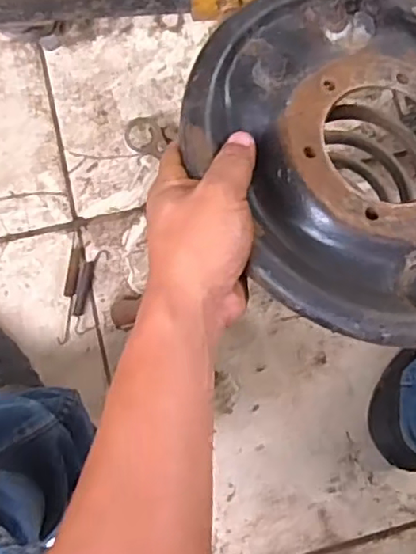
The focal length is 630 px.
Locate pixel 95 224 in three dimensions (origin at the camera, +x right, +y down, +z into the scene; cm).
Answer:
(-12.6, -6.2, 72.4)

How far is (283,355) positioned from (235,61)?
378 mm

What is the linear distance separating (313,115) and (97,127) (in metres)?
0.384

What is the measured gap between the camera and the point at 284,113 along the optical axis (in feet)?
1.351

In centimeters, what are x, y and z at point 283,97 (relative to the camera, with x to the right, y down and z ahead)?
(5.1, -12.2, 41.5)

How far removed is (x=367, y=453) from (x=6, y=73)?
595mm

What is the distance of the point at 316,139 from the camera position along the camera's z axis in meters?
0.406

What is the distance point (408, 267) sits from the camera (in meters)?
0.400

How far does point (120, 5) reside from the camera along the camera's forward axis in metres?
0.619

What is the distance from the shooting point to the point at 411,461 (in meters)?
0.661

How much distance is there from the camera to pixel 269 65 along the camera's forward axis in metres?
0.408

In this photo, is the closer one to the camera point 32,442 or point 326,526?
point 32,442

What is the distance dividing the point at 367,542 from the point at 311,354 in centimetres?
20.3

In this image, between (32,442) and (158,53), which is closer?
(32,442)

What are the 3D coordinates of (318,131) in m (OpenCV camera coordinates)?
(0.074, -0.097, 0.408)

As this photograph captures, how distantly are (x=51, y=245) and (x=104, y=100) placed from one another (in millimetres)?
181

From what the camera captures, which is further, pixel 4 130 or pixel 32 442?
pixel 4 130

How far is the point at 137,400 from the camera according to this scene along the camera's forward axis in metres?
0.309

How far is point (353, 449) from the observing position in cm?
69.4

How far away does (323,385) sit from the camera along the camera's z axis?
699 millimetres

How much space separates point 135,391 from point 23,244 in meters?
0.453
